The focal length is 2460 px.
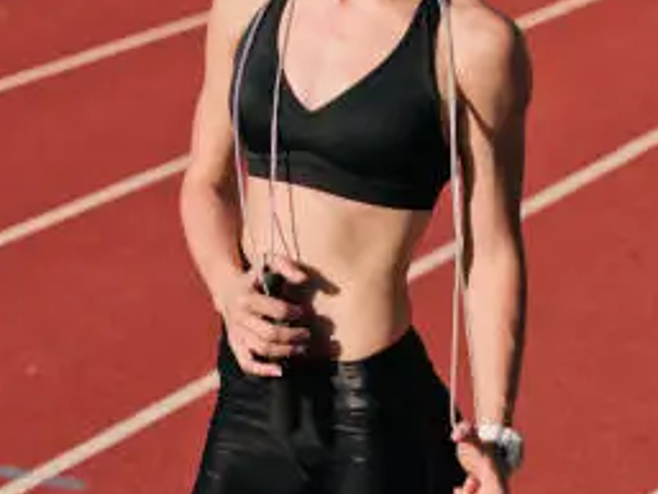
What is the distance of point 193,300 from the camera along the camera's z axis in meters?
7.93

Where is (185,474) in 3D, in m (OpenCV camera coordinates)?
(-0.38, 0.60, 6.53)

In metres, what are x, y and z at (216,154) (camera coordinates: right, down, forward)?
(-0.17, -0.14, 3.81)

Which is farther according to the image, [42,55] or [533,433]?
[42,55]

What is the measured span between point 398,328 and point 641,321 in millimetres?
4096

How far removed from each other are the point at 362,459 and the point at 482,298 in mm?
299

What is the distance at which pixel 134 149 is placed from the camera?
960cm

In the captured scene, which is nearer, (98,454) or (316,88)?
(316,88)

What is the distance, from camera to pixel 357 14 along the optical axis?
11.9ft

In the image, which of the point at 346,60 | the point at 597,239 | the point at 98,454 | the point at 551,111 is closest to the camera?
the point at 346,60

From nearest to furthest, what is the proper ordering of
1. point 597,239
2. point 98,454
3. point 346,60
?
1. point 346,60
2. point 98,454
3. point 597,239

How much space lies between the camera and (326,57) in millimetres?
3609

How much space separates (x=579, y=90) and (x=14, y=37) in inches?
109

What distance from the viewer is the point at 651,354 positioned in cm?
743

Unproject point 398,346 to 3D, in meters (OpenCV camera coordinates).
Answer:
(0.10, 0.15, 3.72)

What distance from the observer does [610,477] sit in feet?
21.4

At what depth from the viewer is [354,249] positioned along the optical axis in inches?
144

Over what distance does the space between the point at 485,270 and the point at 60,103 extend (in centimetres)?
683

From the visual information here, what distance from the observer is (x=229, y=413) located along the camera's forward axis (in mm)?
3740

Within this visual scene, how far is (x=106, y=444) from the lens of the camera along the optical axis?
6763 millimetres

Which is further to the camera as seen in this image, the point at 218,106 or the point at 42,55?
the point at 42,55

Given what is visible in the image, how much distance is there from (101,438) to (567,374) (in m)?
1.42

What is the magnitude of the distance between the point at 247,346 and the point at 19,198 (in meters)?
5.48
